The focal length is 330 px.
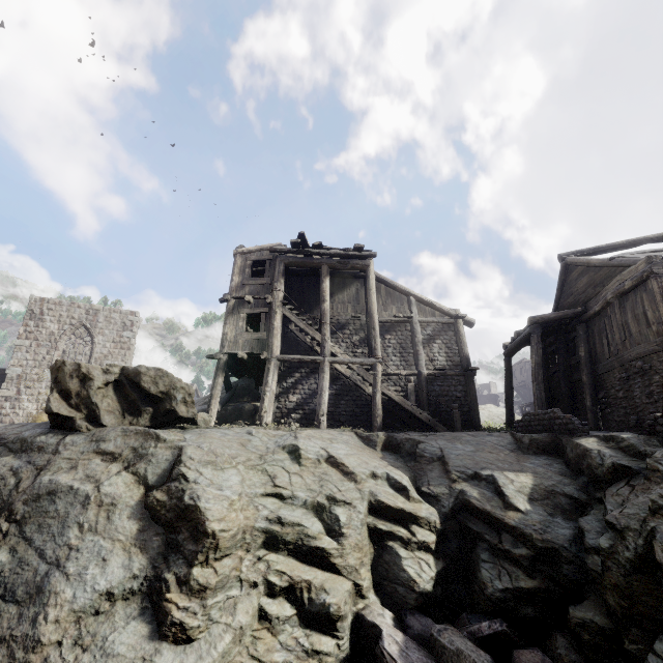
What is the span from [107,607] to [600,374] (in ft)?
57.3

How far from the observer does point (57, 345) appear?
2094 cm

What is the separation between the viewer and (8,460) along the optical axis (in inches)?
356

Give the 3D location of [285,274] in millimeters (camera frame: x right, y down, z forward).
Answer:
(-2510, -3130, 18047)

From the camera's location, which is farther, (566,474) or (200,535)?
(566,474)

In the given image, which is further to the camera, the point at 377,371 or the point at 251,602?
the point at 377,371

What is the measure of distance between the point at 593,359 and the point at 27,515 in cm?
1970

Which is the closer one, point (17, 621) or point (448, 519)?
point (17, 621)

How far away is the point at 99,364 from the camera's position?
21750mm

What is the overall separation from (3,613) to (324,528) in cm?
645

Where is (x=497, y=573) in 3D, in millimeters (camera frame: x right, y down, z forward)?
(3962, 5763, 7898)

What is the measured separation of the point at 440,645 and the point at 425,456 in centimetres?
538

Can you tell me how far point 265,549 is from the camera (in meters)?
7.61

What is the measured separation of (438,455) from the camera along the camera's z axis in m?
11.1

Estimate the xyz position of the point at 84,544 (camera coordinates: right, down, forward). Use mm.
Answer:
(-5255, 4528, 7051)

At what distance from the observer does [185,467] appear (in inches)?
308

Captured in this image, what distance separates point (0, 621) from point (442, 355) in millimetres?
16954

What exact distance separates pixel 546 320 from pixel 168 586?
16844 millimetres

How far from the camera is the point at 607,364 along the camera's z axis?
1316 cm

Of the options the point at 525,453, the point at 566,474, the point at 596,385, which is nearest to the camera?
the point at 566,474

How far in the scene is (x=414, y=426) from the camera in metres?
14.7

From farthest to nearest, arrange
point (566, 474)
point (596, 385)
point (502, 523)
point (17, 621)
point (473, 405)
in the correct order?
point (473, 405) > point (596, 385) > point (566, 474) > point (502, 523) > point (17, 621)

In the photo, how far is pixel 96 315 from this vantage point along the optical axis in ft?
73.5
